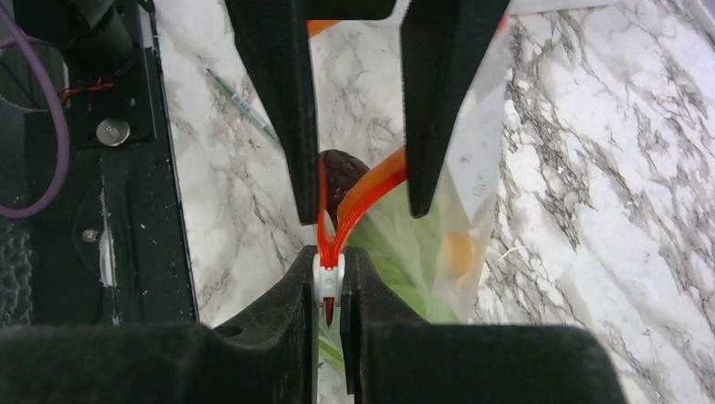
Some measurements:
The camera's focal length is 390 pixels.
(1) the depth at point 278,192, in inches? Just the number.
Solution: 15.1
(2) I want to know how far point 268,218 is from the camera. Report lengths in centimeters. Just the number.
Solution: 37.4
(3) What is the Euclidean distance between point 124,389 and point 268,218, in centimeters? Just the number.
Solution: 35.0
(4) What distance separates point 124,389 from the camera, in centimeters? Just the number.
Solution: 3.0
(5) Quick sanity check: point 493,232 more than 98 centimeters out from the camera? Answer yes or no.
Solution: no
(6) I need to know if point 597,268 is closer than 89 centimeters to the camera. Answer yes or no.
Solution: yes
